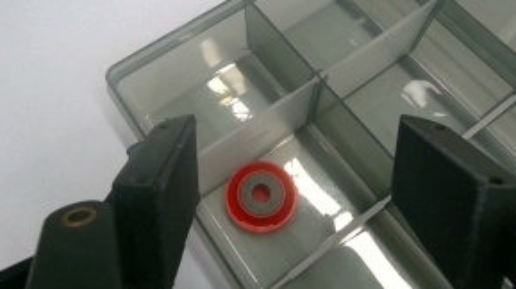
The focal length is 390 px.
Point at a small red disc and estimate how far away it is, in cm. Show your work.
Pixel: (261, 195)
Edges: (236, 172), (285, 221)
Apparent span = √((285 - 236)² + (221 - 172)²) = 69 px
Physical span ≈ 2.8 cm
Distance from the camera = focal length × physical span / apparent span = 390 × 2.8 / 69 = 15.8 cm
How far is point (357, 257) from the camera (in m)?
0.15
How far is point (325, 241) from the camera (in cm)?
15.5
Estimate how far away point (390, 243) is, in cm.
15.6
